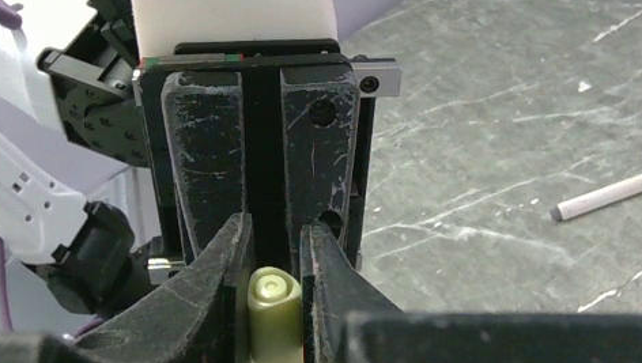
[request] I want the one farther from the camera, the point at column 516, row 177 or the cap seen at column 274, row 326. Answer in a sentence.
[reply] Of the pair the point at column 516, row 177 and the cap seen at column 274, row 326, the one farther out is the point at column 516, row 177.
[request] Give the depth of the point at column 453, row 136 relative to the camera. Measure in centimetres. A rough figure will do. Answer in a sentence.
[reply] The camera sees the point at column 453, row 136 at a depth of 59 cm.
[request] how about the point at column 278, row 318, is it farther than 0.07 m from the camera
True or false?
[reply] true
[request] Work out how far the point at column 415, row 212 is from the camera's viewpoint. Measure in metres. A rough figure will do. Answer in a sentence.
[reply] The point at column 415, row 212 lies at roughly 0.54 m from the camera.
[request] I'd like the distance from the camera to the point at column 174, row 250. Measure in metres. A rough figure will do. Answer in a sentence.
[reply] The point at column 174, row 250 appears at a camera distance of 0.21 m.
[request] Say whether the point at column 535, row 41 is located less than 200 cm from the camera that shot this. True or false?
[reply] true
